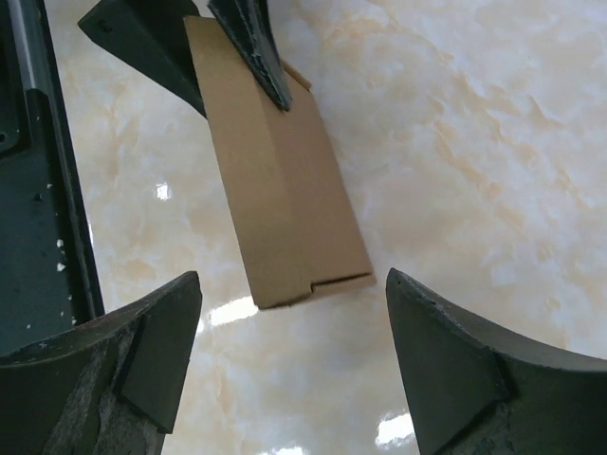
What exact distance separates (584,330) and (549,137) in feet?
0.37

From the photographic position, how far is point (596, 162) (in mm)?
218

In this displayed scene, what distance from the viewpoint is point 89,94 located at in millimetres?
277

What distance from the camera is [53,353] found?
7.0cm

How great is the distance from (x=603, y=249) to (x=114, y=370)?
0.25m

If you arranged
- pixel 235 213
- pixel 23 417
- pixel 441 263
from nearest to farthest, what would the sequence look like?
pixel 23 417, pixel 235 213, pixel 441 263

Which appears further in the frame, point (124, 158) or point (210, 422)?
point (124, 158)

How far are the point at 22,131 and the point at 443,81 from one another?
30.1cm

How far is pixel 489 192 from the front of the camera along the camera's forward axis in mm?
224

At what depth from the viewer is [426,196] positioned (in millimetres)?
229

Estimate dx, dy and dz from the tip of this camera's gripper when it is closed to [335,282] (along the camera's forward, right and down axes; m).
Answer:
(0.018, 0.018, 0.003)

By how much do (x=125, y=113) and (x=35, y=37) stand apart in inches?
4.26

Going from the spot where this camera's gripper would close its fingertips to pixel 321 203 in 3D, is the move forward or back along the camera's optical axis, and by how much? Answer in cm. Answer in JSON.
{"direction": "forward", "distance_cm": 3.4}

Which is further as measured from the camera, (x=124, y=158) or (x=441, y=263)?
(x=124, y=158)

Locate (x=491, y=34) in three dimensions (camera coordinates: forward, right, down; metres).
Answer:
(0.241, 0.124, -0.129)

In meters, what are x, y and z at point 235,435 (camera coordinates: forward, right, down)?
(0.220, -0.040, 0.122)

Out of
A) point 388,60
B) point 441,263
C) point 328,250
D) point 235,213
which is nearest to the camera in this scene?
point 235,213

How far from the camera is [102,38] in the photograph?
0.15 meters

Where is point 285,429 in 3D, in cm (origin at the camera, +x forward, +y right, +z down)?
(21.6, -1.0, 11.7)

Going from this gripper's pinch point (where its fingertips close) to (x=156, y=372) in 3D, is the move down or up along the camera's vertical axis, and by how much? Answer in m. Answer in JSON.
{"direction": "down", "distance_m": 0.019}

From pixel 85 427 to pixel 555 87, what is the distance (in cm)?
28.4

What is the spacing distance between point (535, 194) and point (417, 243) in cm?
7.5

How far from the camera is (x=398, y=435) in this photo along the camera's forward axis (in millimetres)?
207

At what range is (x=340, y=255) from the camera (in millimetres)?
183

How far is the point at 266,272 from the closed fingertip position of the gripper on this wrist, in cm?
1.2

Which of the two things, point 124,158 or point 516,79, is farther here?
point 124,158

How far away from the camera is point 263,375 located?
0.22m
